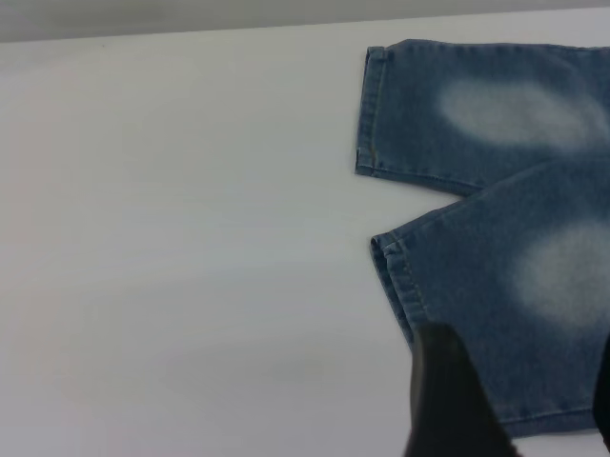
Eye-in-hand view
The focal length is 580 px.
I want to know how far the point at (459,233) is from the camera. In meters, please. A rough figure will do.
~0.50 meters
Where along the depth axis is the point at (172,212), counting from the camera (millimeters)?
~532 millimeters
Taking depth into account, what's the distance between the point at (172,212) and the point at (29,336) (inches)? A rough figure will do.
~6 inches
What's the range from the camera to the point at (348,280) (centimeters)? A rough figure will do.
~49 centimeters
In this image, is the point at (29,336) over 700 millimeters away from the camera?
no
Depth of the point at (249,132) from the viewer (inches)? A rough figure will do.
~23 inches
